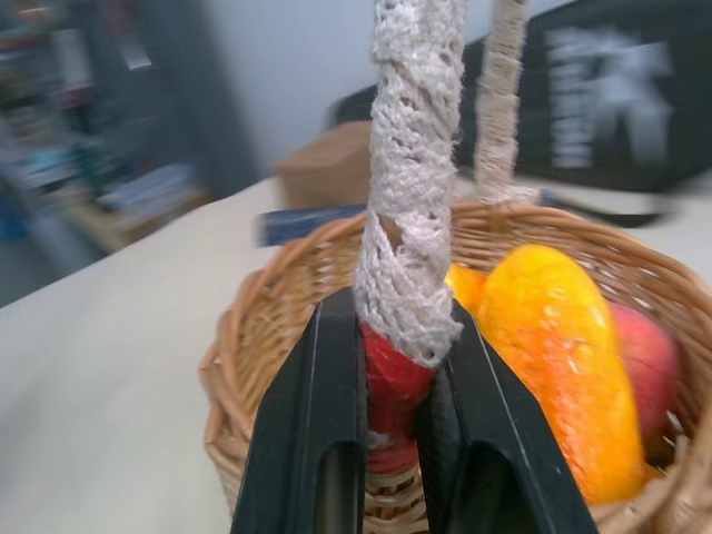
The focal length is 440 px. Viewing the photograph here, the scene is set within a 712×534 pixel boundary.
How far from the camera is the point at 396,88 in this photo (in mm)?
65

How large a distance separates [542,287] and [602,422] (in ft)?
0.164

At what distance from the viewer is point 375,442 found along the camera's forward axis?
0.074 m

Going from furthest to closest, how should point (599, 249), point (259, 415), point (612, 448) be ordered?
point (599, 249) → point (612, 448) → point (259, 415)

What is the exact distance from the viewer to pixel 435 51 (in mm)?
65

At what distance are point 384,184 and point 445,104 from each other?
15 millimetres

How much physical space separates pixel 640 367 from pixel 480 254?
0.106 metres

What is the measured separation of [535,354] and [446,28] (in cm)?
12.2

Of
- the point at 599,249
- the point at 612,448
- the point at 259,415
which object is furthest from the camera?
the point at 599,249

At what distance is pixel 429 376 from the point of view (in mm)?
68

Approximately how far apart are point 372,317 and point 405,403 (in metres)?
0.015

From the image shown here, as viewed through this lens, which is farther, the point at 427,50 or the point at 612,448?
the point at 612,448

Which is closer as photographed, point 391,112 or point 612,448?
point 391,112

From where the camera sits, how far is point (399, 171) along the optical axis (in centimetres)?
6.5

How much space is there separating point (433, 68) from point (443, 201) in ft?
0.065

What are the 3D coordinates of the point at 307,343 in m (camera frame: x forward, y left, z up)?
(0.069, 0.006, -0.012)

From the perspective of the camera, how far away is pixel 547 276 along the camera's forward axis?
16.8 cm

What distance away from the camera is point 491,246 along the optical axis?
251mm

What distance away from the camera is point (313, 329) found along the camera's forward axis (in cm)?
7.1

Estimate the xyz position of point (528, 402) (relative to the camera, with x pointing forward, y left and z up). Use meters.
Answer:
(0.064, -0.026, -0.020)

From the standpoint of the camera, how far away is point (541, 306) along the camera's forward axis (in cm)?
16.1

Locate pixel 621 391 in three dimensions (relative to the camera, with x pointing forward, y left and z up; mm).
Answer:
(144, -90, -41)

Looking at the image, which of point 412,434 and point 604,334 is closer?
point 412,434
